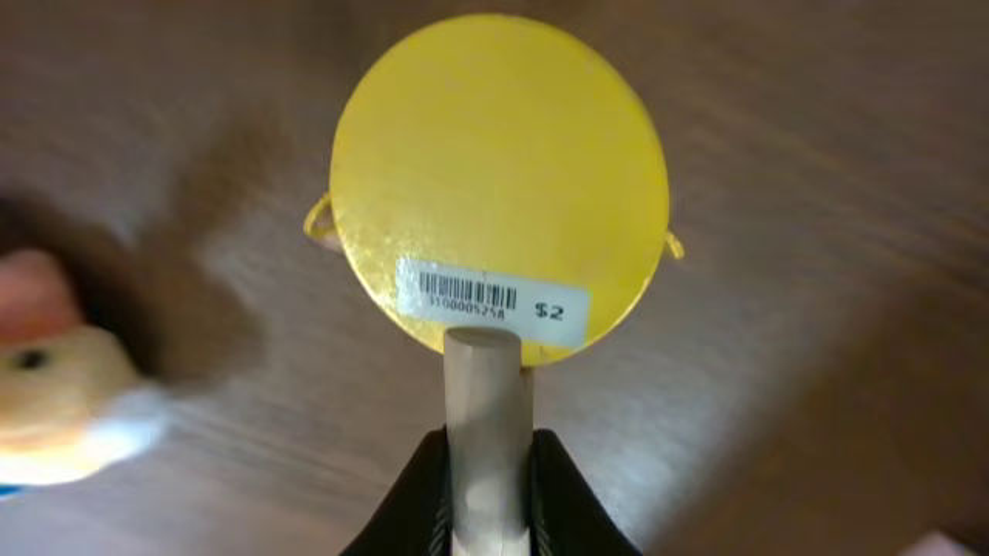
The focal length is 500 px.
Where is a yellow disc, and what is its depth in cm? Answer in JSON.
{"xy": [499, 195], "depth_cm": 7.0}
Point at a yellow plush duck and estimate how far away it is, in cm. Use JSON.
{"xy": [84, 414], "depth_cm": 14.9}
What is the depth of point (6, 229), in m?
0.172
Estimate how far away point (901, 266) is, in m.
0.153
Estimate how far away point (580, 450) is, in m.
0.183
